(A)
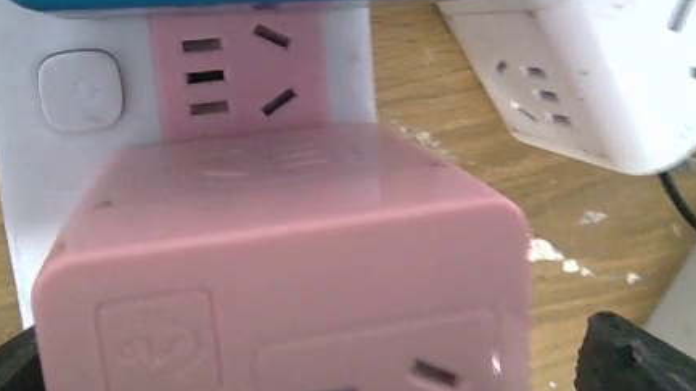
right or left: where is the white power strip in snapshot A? Left.
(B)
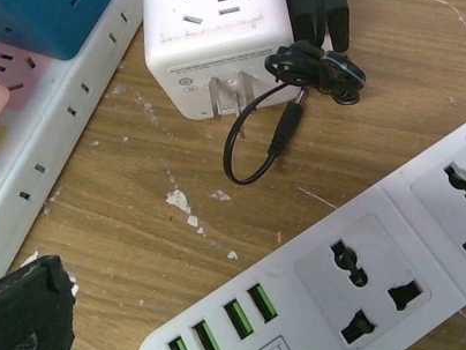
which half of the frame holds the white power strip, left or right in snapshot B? Right.
